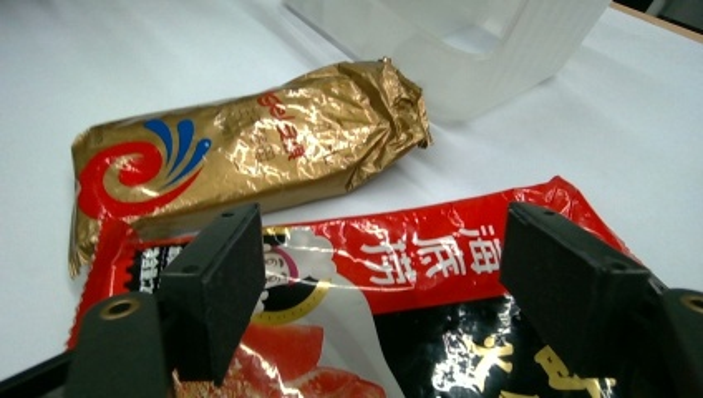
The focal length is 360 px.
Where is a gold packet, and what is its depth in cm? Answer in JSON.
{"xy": [279, 148], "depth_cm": 17.5}
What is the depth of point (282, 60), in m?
0.26
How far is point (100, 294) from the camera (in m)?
0.11
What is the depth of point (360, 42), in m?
0.24
